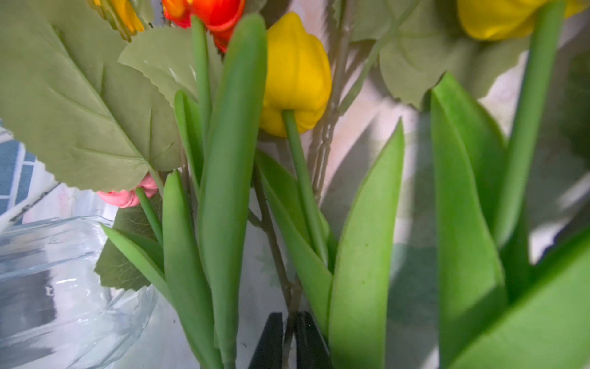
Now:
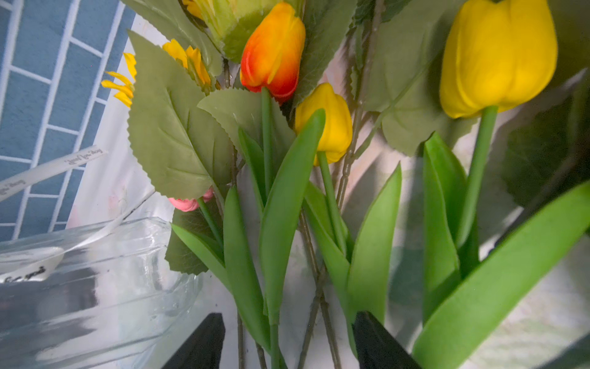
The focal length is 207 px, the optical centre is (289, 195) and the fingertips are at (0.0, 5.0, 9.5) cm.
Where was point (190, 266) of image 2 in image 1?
[128, 279]
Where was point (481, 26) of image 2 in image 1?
out of view
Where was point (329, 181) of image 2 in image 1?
[301, 157]
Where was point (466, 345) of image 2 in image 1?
out of view
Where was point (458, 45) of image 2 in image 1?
out of view
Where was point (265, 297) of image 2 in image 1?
[216, 324]
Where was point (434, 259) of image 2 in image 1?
[457, 267]
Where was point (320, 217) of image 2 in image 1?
[288, 207]
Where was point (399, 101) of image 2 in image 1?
[406, 21]
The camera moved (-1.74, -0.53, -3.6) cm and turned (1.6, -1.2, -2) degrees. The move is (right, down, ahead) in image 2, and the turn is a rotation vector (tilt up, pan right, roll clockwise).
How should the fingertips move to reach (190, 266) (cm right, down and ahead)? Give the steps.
Match in image 1: (128, 279)
Lens distortion: small
Corrected for the turn = (128, 279) rotated by (-1.6, 1.2, 2) degrees = (130, 279)
Disparity in x = 130 - 190 = -60 px
Pixels from centre = 130 - 289 = -159 px
Depth = (focal length * move right - pixels from centre * move ahead) / disparity = (207 * (-1.74) - (-159) * (-3.6)) / (-60) = (-360.18 - 572.4) / (-60) = -932.58 / (-60) = 15.5 cm
Right of the camera: about -7.4 cm
Down from the camera: about 4.9 cm
From the fingertips = (right, down, depth) - fingertips = (-7.4, 4.9, 15.5) - (0.0, 5.0, 9.5) = (-7.4, -0.1, 6.0) cm
Between the fingers? no
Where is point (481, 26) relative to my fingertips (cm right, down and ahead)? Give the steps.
Match in image 1: out of view, so can't triangulate
Depth by eye: about 7.8 cm
Right of the camera: about 7.2 cm
Down from the camera: about -6.0 cm
From the fingertips = (right, down, depth) - fingertips = (7.2, -6.0, 7.8) - (0.0, 5.0, 9.5) = (7.2, -11.0, -1.7) cm
Between the fingers? no
